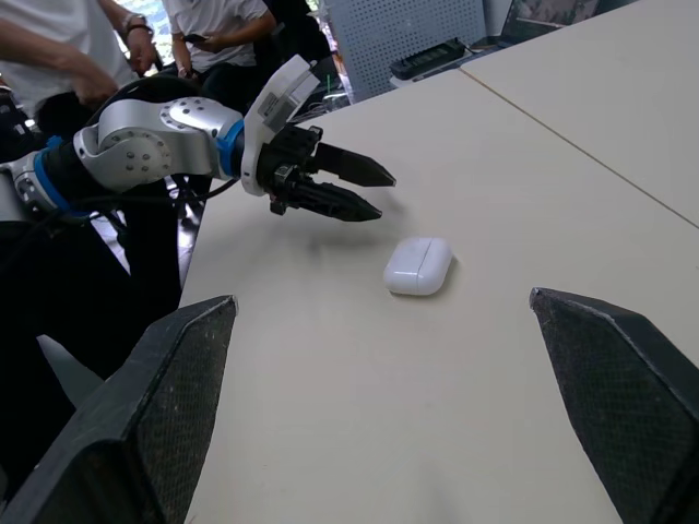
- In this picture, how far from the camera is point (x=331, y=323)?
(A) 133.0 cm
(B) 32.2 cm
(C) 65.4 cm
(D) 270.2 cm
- (B)
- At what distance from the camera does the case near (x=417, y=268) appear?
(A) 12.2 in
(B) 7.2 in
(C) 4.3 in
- (A)
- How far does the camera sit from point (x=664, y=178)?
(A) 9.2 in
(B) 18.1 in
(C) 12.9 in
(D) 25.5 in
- (C)
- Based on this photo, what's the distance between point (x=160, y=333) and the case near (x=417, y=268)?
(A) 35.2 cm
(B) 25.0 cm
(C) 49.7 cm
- (B)
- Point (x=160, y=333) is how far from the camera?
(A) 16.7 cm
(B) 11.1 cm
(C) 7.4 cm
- (C)
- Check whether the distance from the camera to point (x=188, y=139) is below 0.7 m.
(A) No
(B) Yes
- (B)
